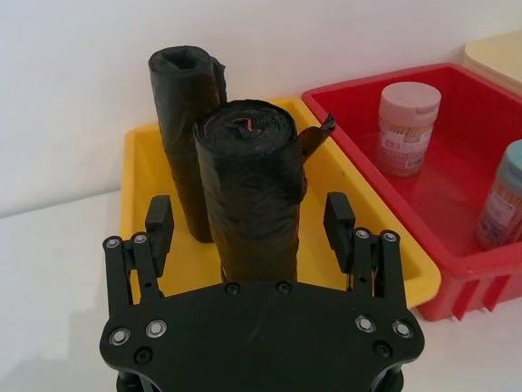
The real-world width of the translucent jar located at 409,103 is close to 4.6 cm.
